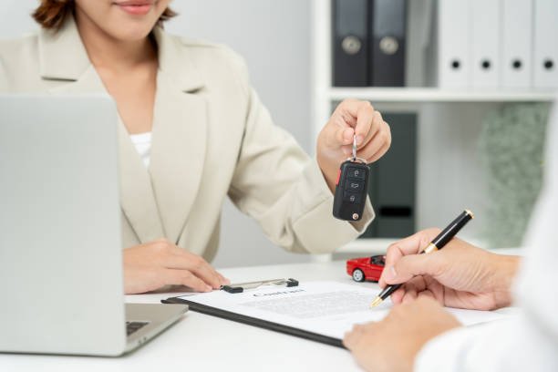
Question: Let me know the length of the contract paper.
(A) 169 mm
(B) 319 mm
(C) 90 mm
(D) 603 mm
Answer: (B)

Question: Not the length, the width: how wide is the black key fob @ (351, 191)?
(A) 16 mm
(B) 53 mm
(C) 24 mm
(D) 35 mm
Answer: (D)

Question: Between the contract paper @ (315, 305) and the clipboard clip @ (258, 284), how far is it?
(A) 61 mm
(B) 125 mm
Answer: (B)

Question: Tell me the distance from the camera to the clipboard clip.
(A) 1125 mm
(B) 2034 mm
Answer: (A)

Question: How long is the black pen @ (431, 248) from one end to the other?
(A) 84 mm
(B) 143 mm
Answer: (B)

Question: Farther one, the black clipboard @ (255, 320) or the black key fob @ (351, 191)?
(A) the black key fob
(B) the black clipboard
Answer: (A)

